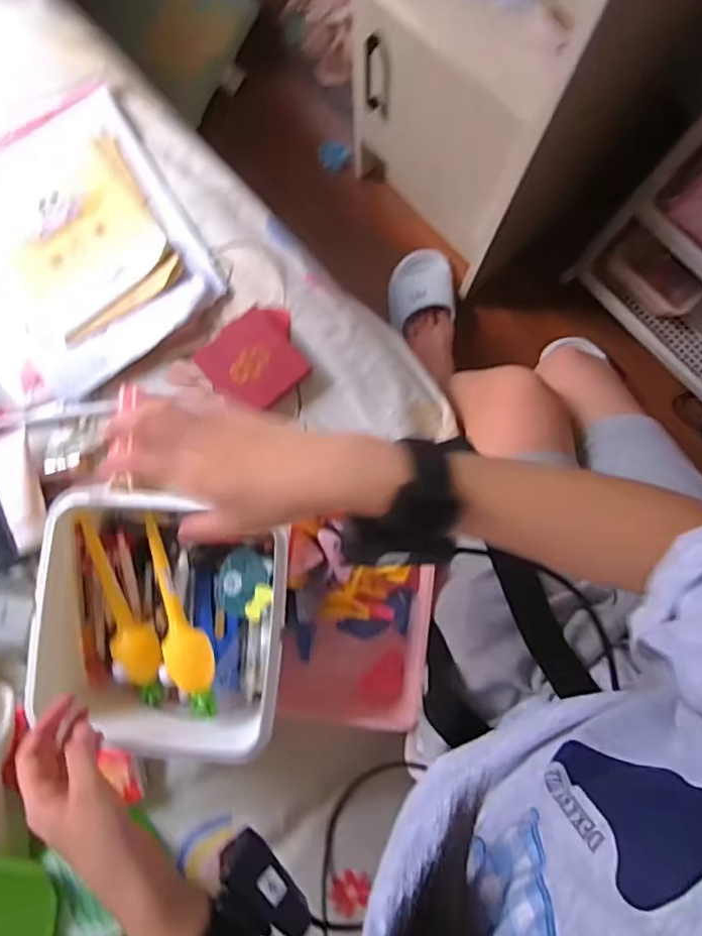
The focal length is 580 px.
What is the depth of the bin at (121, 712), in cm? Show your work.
Opposite edges: (154, 492), (154, 758)
Real size ≈ 23.5 cm
Size in the image = 758 − 492 = 266 px
Distance from the camera = focal length × real size / size in the image = 580 × 23.5 / 266 = 51.2 cm
